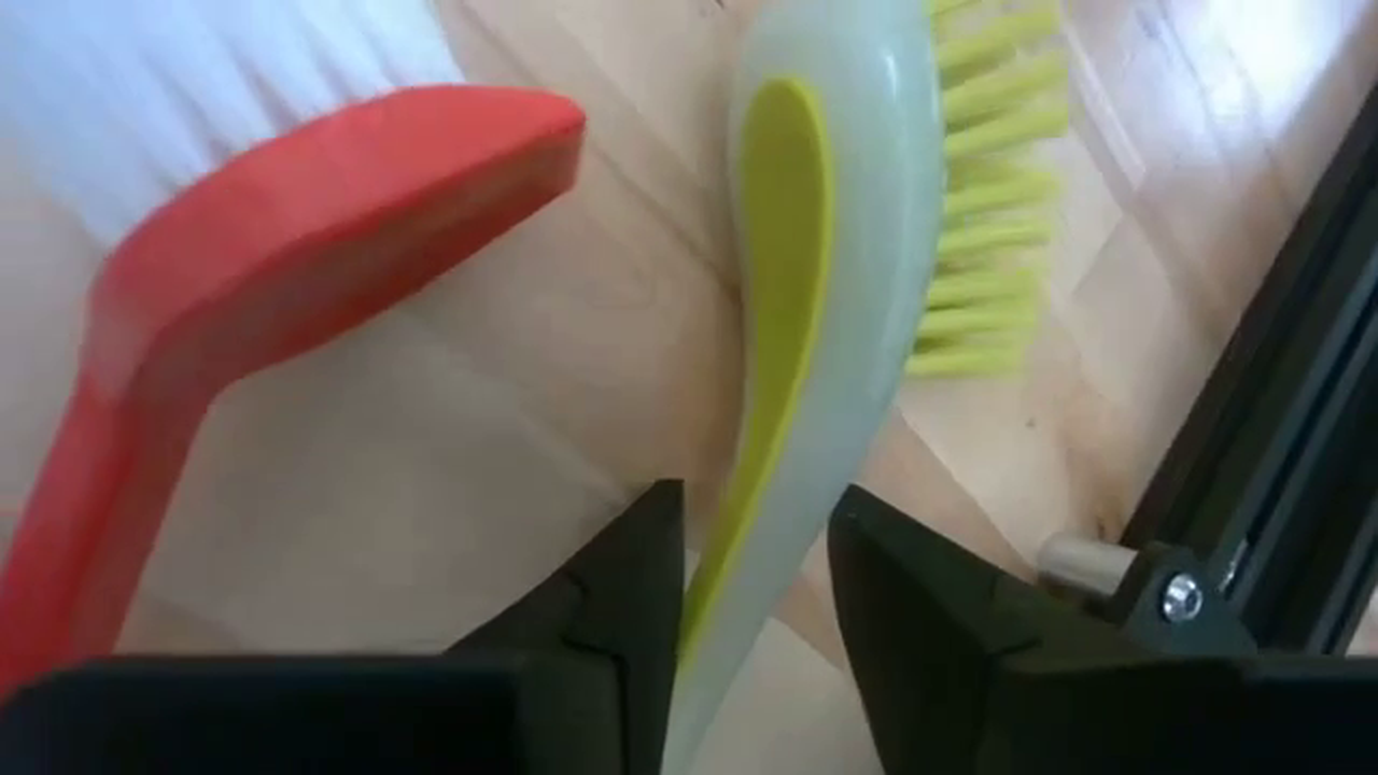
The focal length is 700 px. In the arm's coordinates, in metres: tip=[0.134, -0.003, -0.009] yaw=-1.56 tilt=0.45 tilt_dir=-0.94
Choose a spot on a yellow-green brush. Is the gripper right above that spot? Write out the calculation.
Yellow-green brush: pixel (808, 323)
Going straight down, the gripper lands at: (757, 508)
Offset right in the image ≈ -0.003 m
Offset up in the image ≈ 0.028 m
Image right, in the arm's axes = (cos(yaw), sin(yaw)) = (cos(-1.56), sin(-1.56)) = (0.011, -1.000)
Image up, in the arm's axes = (-sin(yaw), cos(yaw)) = (1.000, 0.011)
Move = offset right × image right + offset up × image up = -0.003 × (0.011, -1.000) + 0.028 × (1.000, 0.011) = (0.028, 0.003) m
Target = tip + move = (0.134, -0.003) + (0.028, 0.003) = (0.162, 0.000) m
Distance to move = √(0.028² + 0.003²) = 0.028 m
Lined up (within 0.02 m)? 0.028 ≥ 0.02, so no
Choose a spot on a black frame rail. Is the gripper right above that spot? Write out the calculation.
Black frame rail: pixel (1271, 410)
Going straight down, the gripper lands at: (757, 508)
Offset right in the image ≈ 0.137 m
Offset up in the image ≈ 0.009 m
Image right, in the arm's axes = (cos(yaw), sin(yaw)) = (cos(-1.56), sin(-1.56)) = (0.011, -1.000)
Image up, in the arm's axes = (-sin(yaw), cos(yaw)) = (1.000, 0.011)
Move = offset right × image right + offset up × image up = 0.137 × (0.011, -1.000) + 0.009 × (1.000, 0.011) = (0.011, -0.137) m
Target = tip + move = (0.134, -0.003) + (0.011, -0.137) = (0.145, -0.140) m
Distance to move = √(0.011² + (-0.137)²) = 0.137 m
Lined up (within 0.02 m)? 0.137 ≥ 0.02, so no
